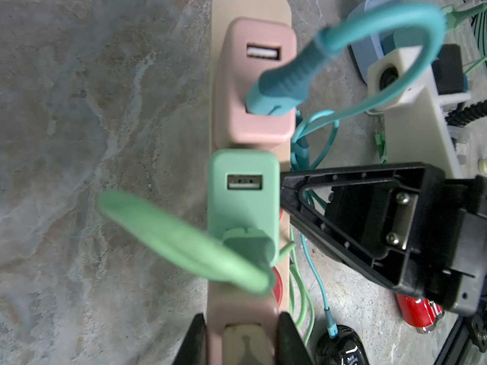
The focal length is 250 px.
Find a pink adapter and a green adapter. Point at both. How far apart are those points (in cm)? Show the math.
Pink adapter: at (259, 46), depth: about 9.7 cm
Green adapter: at (242, 171), depth: about 9.2 cm
Offset in the image plane: about 4.7 cm
Depth offset = 9.7 - 9.2 = 0.5 cm
Total distance = sqrt(offset in the image plane^2 + depth offset^2) = sqrt(4.7^2 + 0.5^2) = 4.7 cm
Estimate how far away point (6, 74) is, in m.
0.162
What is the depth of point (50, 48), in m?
0.173
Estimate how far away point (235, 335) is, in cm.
7.8
